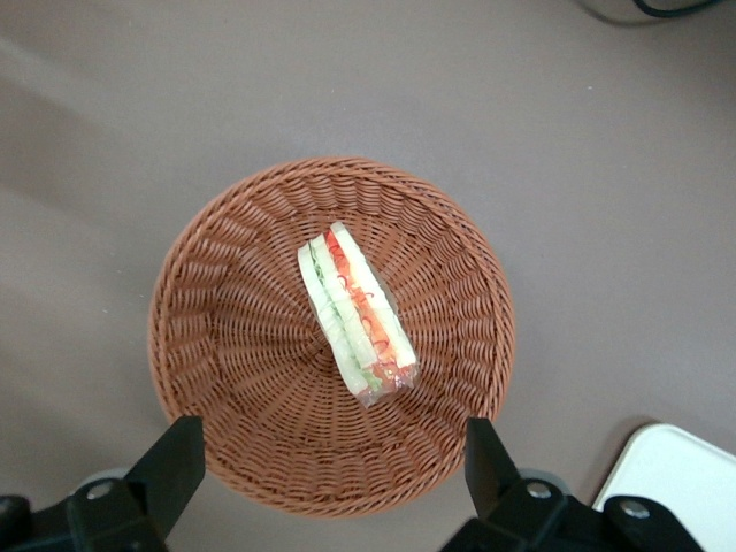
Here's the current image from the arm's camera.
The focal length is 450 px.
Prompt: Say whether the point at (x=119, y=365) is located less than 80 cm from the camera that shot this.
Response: Yes

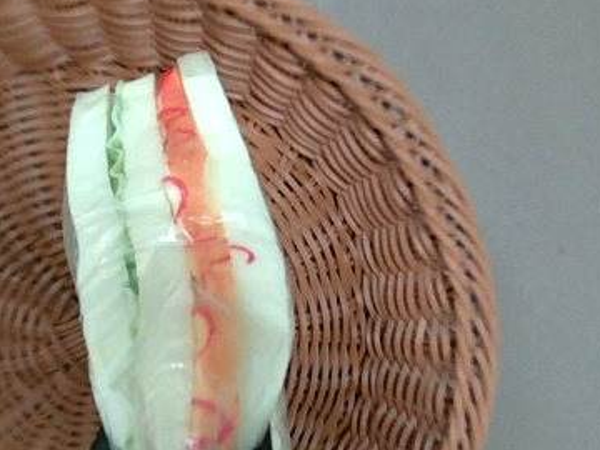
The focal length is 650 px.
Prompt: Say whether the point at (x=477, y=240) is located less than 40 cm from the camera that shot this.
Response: Yes

